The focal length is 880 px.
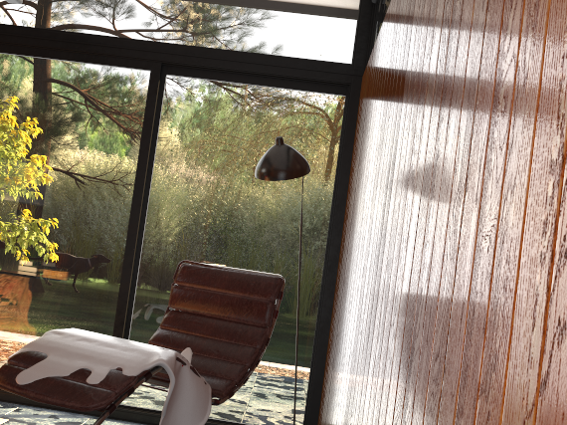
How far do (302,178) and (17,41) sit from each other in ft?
5.88

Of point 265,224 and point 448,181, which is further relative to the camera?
point 265,224

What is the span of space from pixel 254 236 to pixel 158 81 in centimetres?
98

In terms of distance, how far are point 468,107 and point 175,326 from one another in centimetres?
296

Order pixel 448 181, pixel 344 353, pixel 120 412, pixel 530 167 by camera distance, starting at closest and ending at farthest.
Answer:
pixel 530 167
pixel 448 181
pixel 344 353
pixel 120 412

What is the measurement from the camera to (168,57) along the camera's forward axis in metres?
4.72

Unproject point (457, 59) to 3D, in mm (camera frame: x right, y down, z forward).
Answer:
(298, -264, 1543)

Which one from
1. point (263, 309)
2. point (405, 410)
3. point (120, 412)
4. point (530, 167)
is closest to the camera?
point (530, 167)

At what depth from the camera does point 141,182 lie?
470cm

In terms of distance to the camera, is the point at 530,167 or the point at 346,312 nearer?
the point at 530,167

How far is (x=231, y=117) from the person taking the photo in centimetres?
476

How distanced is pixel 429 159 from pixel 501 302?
2.49 ft

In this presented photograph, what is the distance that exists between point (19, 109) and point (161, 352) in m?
2.07

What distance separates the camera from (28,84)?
474 centimetres

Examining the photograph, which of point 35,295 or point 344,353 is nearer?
point 344,353

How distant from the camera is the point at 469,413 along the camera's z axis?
109 centimetres

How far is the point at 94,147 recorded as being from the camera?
4717 mm

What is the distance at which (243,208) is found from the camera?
4.73 m

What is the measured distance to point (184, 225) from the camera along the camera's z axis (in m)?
4.73

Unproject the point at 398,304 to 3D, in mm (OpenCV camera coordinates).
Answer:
(244, 195, 1912)

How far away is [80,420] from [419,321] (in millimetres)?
3261

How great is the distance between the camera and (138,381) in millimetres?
3170

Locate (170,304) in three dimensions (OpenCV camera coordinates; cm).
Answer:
(-54, 44, 422)
